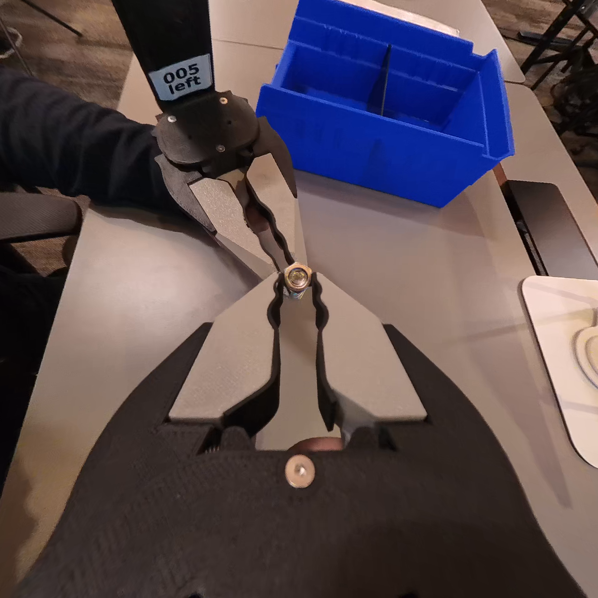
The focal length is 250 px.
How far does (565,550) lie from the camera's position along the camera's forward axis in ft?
0.772

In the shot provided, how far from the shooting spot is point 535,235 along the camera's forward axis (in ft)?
1.234

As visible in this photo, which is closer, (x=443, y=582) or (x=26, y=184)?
(x=443, y=582)

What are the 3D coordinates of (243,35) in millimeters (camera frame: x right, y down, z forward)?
(-101, -474, 452)

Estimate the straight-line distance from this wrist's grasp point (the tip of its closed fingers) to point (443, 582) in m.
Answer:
0.130

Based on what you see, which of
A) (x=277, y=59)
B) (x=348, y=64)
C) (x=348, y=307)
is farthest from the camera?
(x=277, y=59)

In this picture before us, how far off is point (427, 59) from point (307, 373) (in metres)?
0.474

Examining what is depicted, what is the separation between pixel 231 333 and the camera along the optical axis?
0.090m

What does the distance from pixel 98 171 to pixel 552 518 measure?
570mm

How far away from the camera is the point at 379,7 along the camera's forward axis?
1.804ft

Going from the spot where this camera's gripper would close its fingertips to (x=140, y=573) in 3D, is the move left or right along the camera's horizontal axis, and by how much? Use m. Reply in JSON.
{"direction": "left", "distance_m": 0.024}

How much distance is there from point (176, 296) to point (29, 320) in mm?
223

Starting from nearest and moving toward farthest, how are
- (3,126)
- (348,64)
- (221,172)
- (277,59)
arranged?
(221,172) < (3,126) < (348,64) < (277,59)

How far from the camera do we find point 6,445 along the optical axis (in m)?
0.273

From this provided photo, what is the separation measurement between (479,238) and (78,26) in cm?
253.0

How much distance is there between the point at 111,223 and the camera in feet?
0.948

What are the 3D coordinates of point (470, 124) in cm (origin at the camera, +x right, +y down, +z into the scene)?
(24.3, -24.6, 35.5)

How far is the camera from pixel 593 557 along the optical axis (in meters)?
0.237

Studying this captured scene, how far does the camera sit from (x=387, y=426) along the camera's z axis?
0.204 feet

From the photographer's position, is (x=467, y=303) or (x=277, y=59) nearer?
(x=467, y=303)

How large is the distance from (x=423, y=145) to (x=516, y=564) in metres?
0.338

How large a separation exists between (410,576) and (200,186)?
0.203 metres

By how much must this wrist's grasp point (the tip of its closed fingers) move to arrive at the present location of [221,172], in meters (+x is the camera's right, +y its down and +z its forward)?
(-0.059, -0.082, 0.040)

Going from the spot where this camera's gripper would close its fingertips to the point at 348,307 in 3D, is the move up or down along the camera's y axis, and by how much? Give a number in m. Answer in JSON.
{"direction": "down", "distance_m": 0.018}

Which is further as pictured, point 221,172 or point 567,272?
point 567,272

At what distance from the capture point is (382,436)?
6.2 centimetres

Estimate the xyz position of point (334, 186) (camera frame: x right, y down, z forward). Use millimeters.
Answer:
(51, -160, 357)
